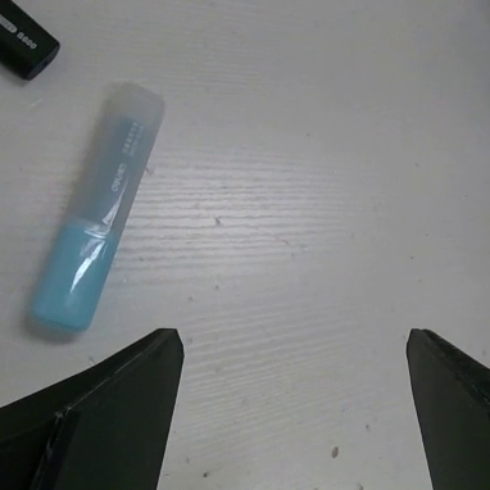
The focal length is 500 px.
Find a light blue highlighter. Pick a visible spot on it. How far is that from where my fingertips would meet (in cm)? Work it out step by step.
Where the fingertips would meet: pixel (292, 339), depth ~ 14.9 cm
Light blue highlighter: pixel (68, 293), depth ~ 20.1 cm
Ahead = object depth - fingertip depth = 20.1 - 14.9 = 5.2 cm
Right of the fingertips ~ -9.2 cm
Down from the fingertips ~ -1.3 cm
Straight-line distance = sqrt(ahead**2 + right**2 + down**2) = sqrt(5.2**2 + (-9.2)**2 + (-1.3)**2) = 10.6 cm
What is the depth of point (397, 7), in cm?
34.3
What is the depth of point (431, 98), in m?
0.345
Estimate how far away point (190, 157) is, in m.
0.252
